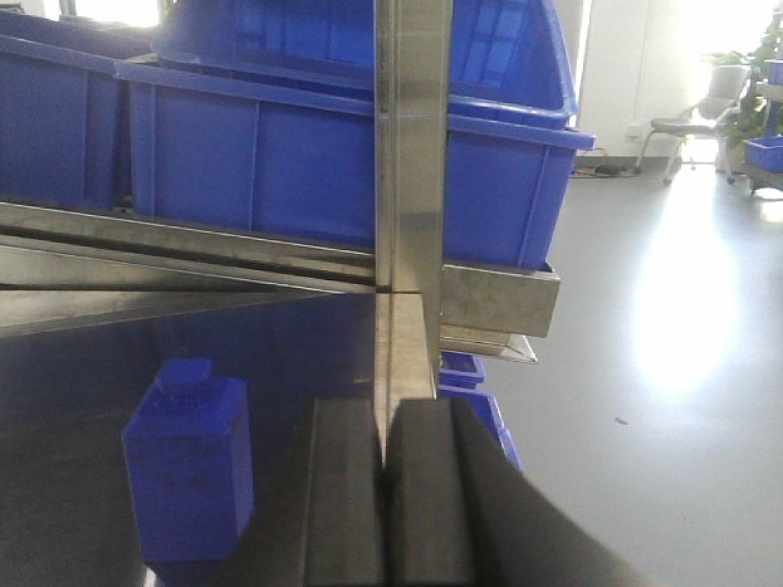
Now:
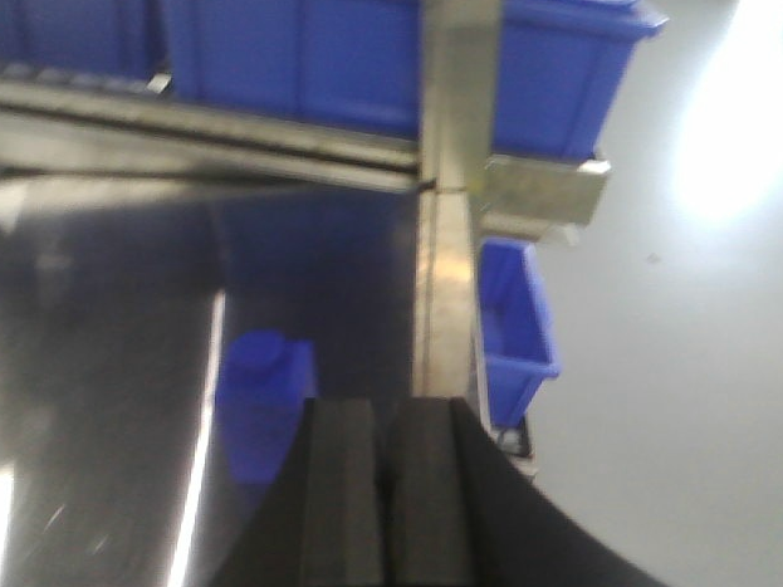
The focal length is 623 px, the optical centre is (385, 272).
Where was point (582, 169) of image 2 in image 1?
[536, 274]
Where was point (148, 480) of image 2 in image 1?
[42, 561]
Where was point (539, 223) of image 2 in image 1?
[496, 336]
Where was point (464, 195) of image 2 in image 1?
[419, 295]
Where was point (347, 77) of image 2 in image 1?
[304, 193]
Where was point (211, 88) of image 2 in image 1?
[170, 206]
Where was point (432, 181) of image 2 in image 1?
[388, 284]
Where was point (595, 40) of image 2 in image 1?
[533, 154]
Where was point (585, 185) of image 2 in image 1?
[539, 292]
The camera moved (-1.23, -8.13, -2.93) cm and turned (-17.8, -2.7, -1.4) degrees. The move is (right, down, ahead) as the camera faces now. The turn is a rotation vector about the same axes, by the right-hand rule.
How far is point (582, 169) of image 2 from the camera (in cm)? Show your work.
Match in image 1: (536, 274)
Lens distortion: small
With the camera's turn undone = (536, 274) rotated by (17.8, 2.7, 1.4) degrees = (578, 77)
Shift in y = 77 − 169 = -92 px
Pixels from centre = 77 − 272 = -195 px
Depth = (focal length × move down − pixels from centre × move ahead) / shift = (623 × (-8.13) − (-195) × (-2.93)) / (-92) = (-5064.99 − 571.35) / (-92) = -5636.34 / (-92) = 61.3 cm
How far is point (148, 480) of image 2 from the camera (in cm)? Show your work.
Match in image 1: (42, 561)
Lens distortion: small
With the camera's turn undone = (42, 561) rotated by (17.8, 2.7, 1.4) degrees = (102, 339)
Shift in y = 339 − 480 = -141 px
Pixels from centre = 339 − 272 = 67 px
Depth = (focal length × move down − pixels from centre × move ahead) / shift = (623 × (-8.13) − 67 × (-2.93)) / (-141) = (-5064.99 − (-196.31)) / (-141) = -4868.68 / (-141) = 34.5 cm
